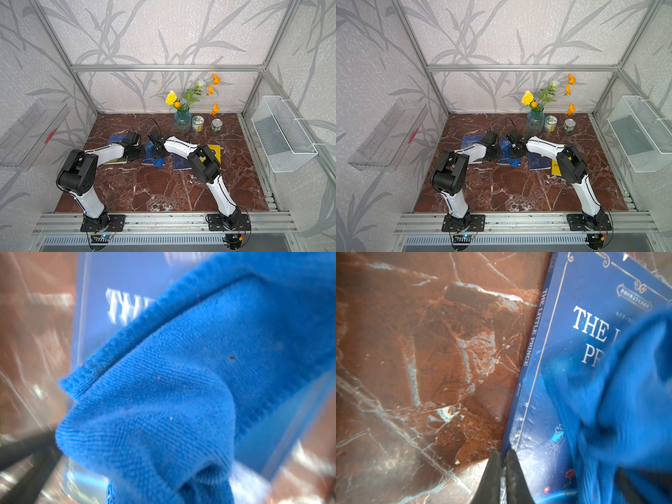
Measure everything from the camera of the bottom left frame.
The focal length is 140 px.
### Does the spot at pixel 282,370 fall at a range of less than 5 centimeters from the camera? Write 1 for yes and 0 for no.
0

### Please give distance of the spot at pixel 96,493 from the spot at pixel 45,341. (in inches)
Approximately 5.3 inches.

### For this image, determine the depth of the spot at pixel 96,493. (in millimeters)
The camera is 132 millimeters from the spot at pixel 96,493.

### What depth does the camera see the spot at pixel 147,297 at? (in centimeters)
8.4 centimeters.

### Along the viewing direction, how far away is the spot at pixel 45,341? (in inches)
Roughly 4.5 inches from the viewpoint.

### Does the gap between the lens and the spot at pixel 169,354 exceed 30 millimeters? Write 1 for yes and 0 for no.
1

